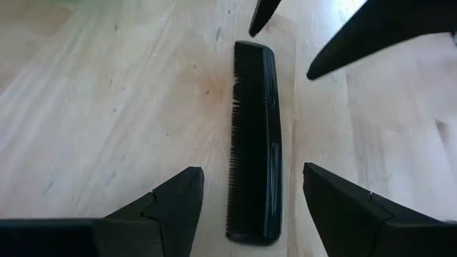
shift to point the gripper at the flat black plastic comb located at 255,143: right: 3mm / up: 8mm
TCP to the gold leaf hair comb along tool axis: no gold leaf hair comb in view
